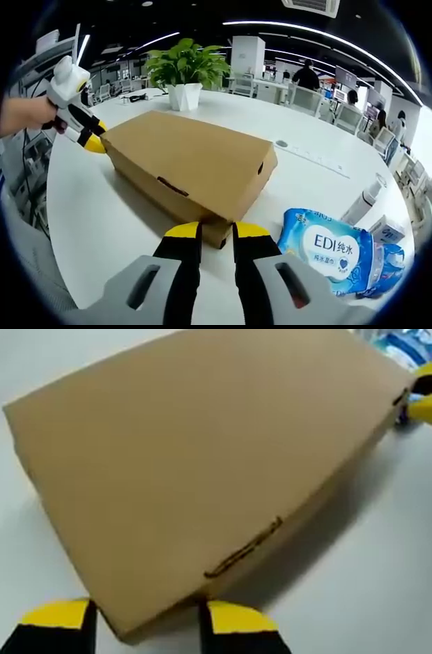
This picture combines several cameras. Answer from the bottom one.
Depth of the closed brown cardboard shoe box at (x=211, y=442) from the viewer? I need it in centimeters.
13.4cm.
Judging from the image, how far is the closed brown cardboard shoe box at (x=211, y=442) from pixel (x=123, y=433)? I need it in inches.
1.6in.
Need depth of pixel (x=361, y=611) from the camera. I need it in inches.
7.8in.
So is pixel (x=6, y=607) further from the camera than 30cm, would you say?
No.
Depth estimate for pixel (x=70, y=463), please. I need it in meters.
0.119m.
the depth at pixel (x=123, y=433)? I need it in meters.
0.132m.
